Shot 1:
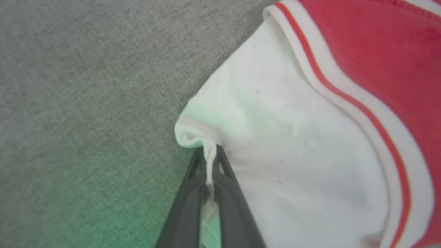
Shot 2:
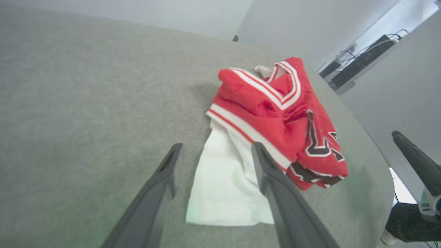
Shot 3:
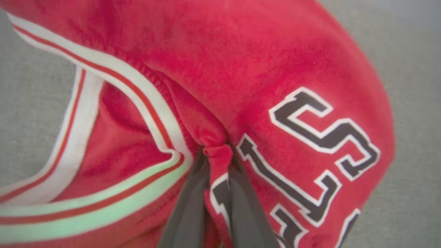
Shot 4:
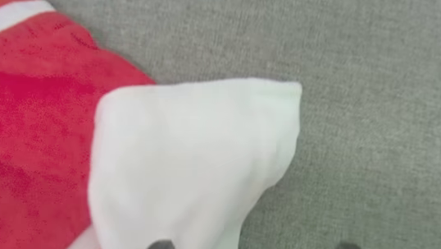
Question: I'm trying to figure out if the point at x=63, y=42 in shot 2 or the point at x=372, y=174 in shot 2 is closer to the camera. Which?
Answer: In the comparison between the point at x=63, y=42 in shot 2 and the point at x=372, y=174 in shot 2, the closer to the camera is the point at x=63, y=42 in shot 2.

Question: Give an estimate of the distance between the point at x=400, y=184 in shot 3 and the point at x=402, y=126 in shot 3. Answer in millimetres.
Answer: From the point at x=400, y=184 in shot 3 to the point at x=402, y=126 in shot 3 it is 59 millimetres.

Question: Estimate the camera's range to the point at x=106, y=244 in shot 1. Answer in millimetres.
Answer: The point at x=106, y=244 in shot 1 has a depth from the camera of 100 millimetres.

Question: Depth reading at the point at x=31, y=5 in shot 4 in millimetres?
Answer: The point at x=31, y=5 in shot 4 lies at roughly 157 millimetres from the camera.

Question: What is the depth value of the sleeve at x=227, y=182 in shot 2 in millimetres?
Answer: The distance between the lens and the sleeve at x=227, y=182 in shot 2 is 177 millimetres.

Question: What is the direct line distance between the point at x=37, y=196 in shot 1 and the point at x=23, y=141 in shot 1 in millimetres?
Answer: The actual distance between the point at x=37, y=196 in shot 1 and the point at x=23, y=141 in shot 1 is close to 33 millimetres.

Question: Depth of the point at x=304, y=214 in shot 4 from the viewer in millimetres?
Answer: The camera sees the point at x=304, y=214 in shot 4 at a depth of 156 millimetres.

